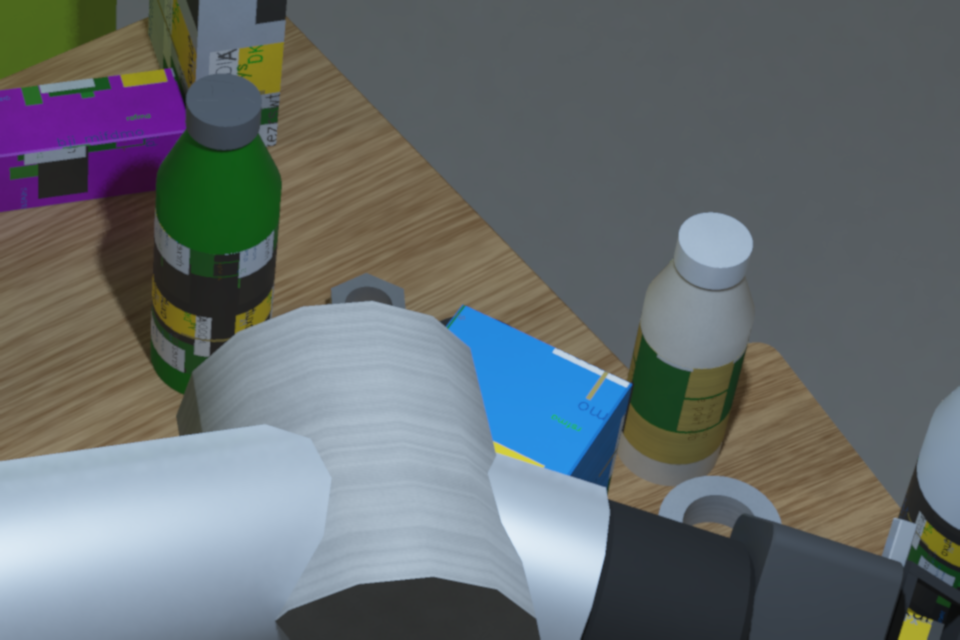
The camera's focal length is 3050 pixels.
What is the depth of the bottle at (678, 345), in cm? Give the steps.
Physical size ≈ 4.5 cm
Opposite edges: (636, 336), (742, 361)
Apparent size = √((742 − 636)² + (361 − 336)²) = 109 px
Distance = focal length × physical size / apparent size = 3050 × 4.5 / 109 = 125.9 cm
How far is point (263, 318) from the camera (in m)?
1.29
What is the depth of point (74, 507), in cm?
84.5
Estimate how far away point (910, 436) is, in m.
2.38
